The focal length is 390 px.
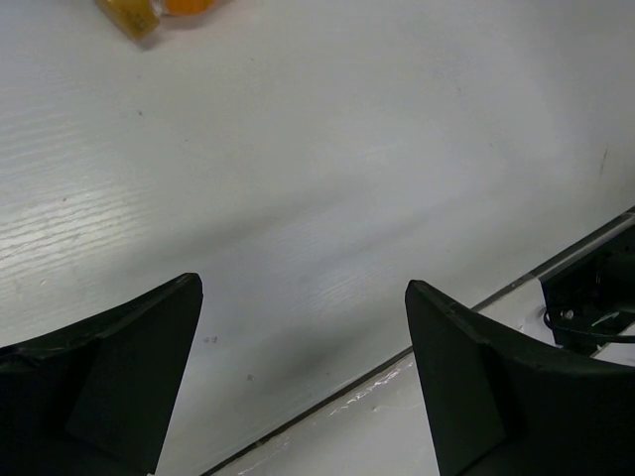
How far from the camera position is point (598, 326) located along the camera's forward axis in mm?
422

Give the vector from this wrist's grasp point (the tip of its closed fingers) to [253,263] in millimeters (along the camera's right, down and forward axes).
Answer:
(-39, -1, 127)

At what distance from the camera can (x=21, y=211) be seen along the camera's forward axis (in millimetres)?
220

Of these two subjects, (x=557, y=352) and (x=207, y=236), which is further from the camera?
(x=207, y=236)

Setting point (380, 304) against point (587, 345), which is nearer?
point (380, 304)

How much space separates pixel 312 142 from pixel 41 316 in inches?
8.23

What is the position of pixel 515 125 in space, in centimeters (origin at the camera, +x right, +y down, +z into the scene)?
(19.9, -11.7, 38.9)

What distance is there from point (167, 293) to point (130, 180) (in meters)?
0.15

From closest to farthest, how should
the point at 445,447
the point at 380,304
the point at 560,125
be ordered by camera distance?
1. the point at 445,447
2. the point at 380,304
3. the point at 560,125

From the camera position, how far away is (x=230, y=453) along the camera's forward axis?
0.27 meters

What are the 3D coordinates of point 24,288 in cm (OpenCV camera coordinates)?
(-16.7, 2.7, 22.0)

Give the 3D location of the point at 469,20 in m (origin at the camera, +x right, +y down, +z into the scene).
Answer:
(0.144, -0.209, 0.365)

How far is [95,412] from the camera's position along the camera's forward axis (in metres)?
0.08

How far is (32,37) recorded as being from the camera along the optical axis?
223mm

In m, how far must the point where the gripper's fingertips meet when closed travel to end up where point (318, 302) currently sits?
0.15

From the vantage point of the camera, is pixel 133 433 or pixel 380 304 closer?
pixel 133 433

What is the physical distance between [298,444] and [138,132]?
244 mm

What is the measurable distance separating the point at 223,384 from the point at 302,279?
0.09 meters

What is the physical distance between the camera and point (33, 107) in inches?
8.76

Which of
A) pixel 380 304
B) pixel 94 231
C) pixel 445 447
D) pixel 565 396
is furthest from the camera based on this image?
pixel 380 304

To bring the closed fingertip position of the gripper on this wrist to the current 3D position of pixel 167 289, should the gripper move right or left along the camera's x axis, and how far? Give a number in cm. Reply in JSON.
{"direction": "left", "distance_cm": 4.3}

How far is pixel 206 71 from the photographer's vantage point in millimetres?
264

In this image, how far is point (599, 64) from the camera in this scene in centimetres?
44.9

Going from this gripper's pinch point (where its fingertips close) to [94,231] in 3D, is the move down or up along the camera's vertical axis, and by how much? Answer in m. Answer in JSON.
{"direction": "up", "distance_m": 0.023}

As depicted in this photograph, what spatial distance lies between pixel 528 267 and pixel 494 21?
0.25 meters

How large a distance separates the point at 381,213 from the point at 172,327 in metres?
0.23

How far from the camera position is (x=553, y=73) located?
41.4 centimetres
